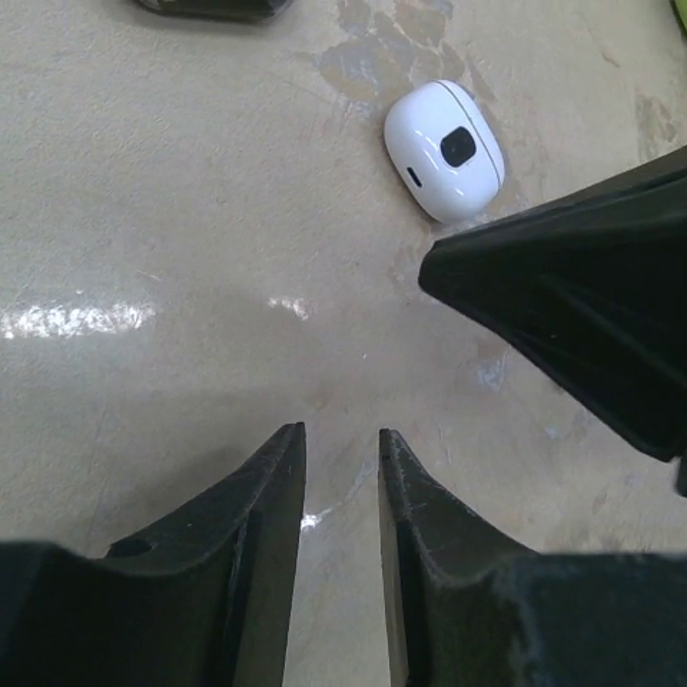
<question>Is the white charging case near (452,186) small enough across to fit a 0.026 m opening?</question>
<answer>No.</answer>
<question>Tell me the distance from the viewpoint to the white charging case near (452,186). Give it in m.</question>
<answer>Approx. 0.22 m.</answer>
